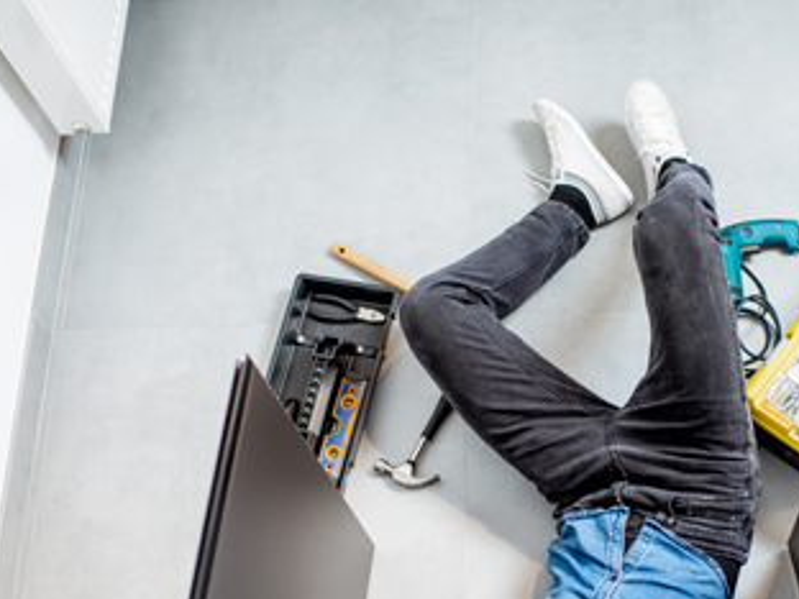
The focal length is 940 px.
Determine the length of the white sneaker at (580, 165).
~31 centimeters.
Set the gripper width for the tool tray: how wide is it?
~23 centimeters.
